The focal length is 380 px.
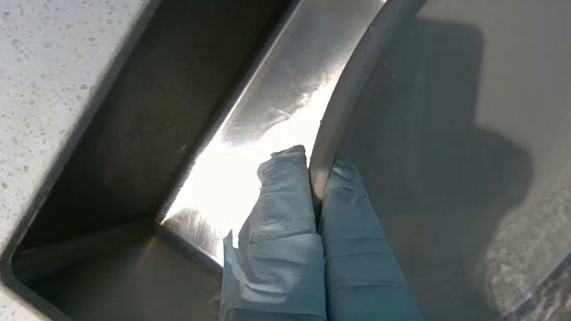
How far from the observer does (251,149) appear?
452 mm

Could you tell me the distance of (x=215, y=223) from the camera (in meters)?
0.454

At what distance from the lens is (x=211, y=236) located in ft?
1.496

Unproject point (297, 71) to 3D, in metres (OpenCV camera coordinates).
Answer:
(0.013, -0.102, 0.448)

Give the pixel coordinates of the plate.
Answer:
[486, 146]

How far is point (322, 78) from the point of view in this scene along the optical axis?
0.447 metres

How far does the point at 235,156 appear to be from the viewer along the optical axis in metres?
0.453

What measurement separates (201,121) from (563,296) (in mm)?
434

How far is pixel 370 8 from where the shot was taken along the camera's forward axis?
445mm

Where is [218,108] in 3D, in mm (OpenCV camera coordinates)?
(-77, -59, 436)

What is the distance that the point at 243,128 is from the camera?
453mm

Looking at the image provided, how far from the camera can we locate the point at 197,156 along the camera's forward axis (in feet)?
1.482
